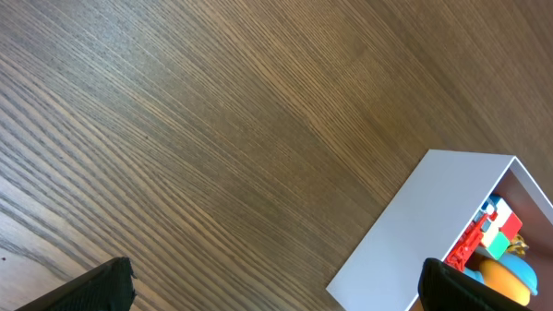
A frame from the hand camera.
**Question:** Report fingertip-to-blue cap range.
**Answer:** 0.332 m

